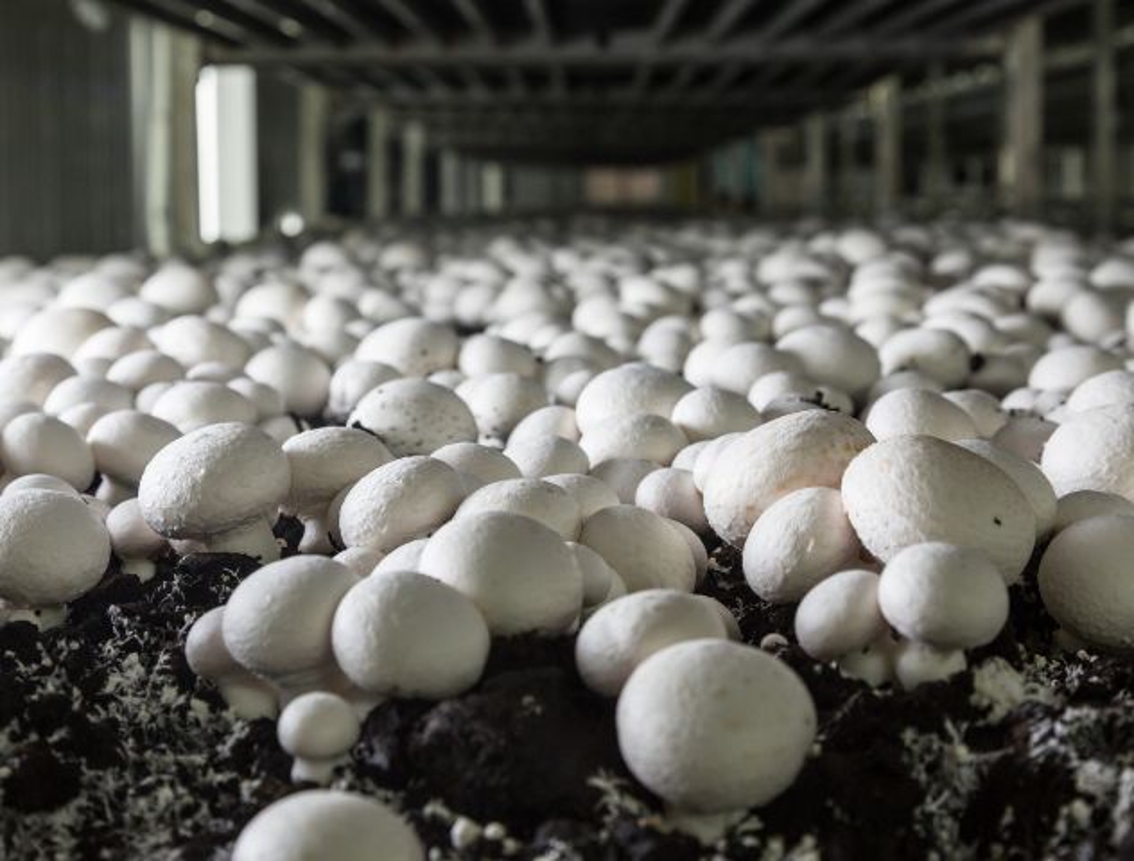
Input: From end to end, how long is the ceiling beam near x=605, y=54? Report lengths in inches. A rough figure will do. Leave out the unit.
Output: 44
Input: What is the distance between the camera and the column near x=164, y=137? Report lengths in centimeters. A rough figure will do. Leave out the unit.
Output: 308
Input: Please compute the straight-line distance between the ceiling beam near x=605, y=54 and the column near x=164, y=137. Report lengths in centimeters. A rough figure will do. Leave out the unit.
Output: 64
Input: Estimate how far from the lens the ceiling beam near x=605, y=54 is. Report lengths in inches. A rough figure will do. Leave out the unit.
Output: 120
